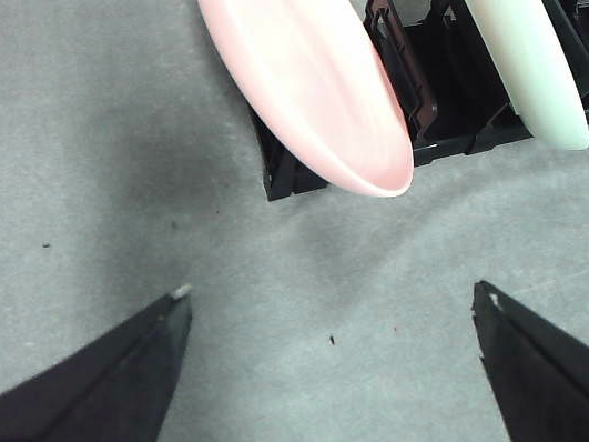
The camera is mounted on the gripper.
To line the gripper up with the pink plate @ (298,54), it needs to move 0.9 inches to the left.
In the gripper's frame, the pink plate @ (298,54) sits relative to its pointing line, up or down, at 1.4 inches up.
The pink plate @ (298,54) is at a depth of 11.9 inches.
